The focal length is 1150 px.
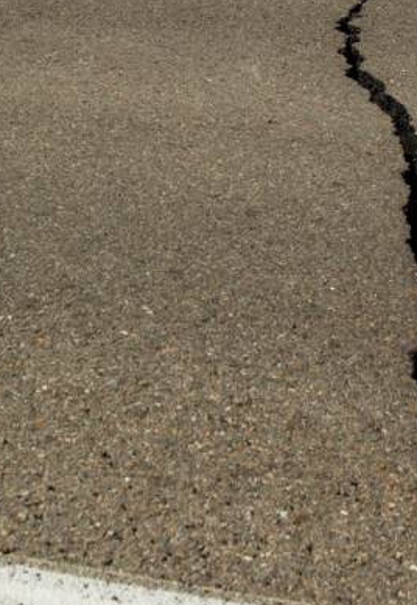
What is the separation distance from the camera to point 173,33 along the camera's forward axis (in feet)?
15.9

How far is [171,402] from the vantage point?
260 cm

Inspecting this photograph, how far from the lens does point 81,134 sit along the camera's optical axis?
3953mm

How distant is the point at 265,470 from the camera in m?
2.38

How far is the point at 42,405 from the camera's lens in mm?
2588

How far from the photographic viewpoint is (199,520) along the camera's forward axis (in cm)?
225

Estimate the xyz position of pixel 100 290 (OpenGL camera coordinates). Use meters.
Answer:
(-0.28, 0.03, -3.03)

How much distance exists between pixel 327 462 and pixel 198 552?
0.37 m

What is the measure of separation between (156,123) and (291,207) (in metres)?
0.79

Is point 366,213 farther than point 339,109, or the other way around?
point 339,109

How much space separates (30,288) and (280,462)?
964mm

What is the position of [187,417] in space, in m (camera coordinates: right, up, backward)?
(-0.05, -0.25, -2.54)

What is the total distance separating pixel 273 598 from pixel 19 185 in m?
1.90

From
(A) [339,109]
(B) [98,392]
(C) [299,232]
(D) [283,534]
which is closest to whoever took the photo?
(D) [283,534]

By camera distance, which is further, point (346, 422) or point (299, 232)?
point (299, 232)

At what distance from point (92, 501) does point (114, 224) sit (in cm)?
123

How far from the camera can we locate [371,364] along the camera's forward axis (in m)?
2.73

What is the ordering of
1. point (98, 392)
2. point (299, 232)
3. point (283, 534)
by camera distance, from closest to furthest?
point (283, 534), point (98, 392), point (299, 232)

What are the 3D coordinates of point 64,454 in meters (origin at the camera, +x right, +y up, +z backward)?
(-0.30, -0.32, -2.44)

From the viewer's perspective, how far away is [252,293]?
3.02m

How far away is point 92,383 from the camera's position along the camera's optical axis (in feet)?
8.73

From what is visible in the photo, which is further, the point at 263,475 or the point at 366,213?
the point at 366,213

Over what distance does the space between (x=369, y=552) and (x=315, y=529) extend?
11 centimetres
